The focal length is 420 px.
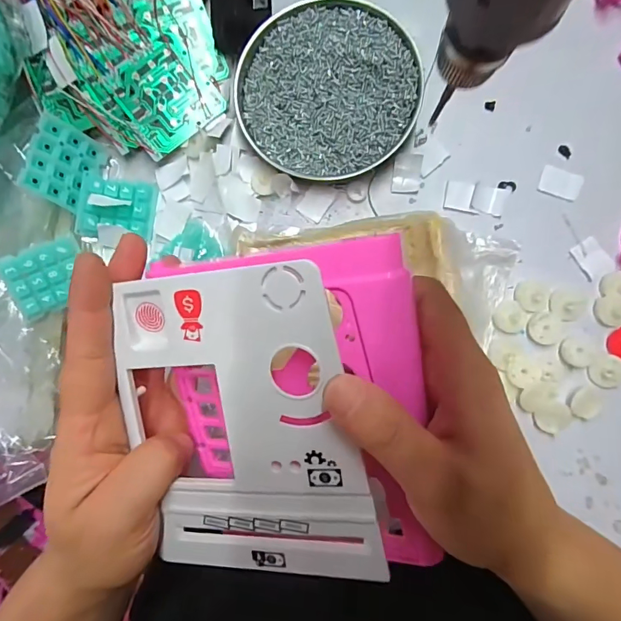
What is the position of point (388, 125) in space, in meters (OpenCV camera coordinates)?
(0.057, -0.136, 0.310)

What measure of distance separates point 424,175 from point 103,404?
26.6 cm

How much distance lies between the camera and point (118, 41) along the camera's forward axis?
1.046ft

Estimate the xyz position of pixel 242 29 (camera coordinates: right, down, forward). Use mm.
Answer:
(-51, -210, 315)

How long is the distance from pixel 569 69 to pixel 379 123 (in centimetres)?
15.0

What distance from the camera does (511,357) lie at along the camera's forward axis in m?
0.306

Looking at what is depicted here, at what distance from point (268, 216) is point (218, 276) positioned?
0.171m

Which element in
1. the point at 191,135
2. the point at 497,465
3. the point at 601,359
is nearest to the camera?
the point at 497,465

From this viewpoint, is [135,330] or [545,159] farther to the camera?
[545,159]

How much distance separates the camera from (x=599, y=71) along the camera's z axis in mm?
315

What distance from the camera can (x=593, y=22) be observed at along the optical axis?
31.5cm

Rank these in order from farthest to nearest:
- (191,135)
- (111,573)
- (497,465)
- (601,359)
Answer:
(191,135) → (601,359) → (111,573) → (497,465)

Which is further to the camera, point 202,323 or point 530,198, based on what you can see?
point 530,198

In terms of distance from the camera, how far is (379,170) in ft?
1.070

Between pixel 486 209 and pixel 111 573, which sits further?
pixel 486 209

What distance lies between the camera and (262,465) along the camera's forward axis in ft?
0.611

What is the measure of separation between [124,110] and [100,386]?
0.235 metres

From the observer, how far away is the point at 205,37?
0.333 meters

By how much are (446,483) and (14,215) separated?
363mm

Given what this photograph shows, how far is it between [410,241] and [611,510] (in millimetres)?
235

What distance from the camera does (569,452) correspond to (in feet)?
1.002

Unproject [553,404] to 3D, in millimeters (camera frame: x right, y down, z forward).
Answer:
(170, 66, 299)

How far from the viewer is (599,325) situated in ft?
0.999
